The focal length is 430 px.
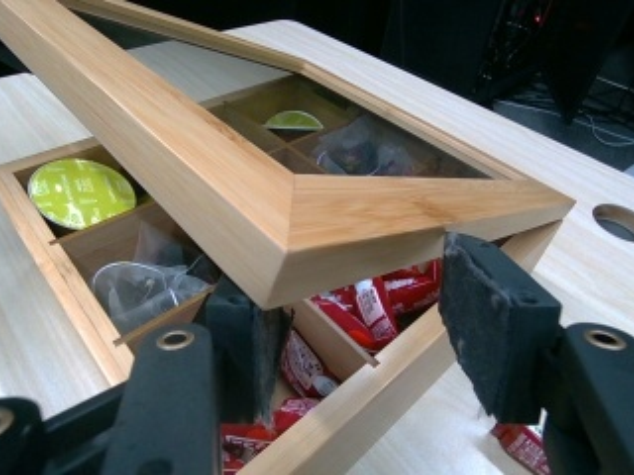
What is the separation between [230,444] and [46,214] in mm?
149

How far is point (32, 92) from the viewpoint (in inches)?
17.81

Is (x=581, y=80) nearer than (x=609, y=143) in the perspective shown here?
Yes

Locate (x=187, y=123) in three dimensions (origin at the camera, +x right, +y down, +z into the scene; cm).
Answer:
(-3.1, -2.7, 10.3)

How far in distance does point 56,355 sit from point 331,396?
0.173 meters

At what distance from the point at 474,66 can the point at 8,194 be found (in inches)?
67.33

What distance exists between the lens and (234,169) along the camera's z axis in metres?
0.090

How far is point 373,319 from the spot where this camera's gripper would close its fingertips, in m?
0.081

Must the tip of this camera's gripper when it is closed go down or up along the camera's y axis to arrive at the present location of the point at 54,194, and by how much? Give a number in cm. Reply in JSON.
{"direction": "up", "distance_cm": 2.9}

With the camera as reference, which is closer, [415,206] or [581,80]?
[415,206]

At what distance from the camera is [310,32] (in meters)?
0.639

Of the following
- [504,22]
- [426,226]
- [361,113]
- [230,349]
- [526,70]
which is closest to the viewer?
[230,349]

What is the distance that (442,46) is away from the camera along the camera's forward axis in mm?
1635

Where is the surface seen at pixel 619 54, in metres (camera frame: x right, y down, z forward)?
(1.337, -0.812, 1.866)

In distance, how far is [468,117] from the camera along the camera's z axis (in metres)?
0.478

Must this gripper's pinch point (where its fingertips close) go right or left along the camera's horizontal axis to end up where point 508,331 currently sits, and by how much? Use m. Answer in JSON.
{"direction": "right", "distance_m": 0.021}

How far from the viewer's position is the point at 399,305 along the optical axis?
0.678 feet

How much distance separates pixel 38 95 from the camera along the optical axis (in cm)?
44.7

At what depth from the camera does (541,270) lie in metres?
0.313

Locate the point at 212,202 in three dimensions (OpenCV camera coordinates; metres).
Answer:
(-0.019, -0.006, 0.080)

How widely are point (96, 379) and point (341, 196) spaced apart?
0.203 meters

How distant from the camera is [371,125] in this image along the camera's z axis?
0.302 m

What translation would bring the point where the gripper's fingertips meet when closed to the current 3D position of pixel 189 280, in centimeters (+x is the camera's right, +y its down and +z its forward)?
(-7.6, 1.5, 11.1)

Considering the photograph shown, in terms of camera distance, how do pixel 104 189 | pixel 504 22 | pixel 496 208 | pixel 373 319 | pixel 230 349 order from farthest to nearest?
pixel 504 22, pixel 104 189, pixel 373 319, pixel 496 208, pixel 230 349

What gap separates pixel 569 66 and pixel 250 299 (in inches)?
76.56

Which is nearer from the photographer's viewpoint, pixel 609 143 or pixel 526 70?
pixel 609 143

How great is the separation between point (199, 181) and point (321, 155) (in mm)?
199
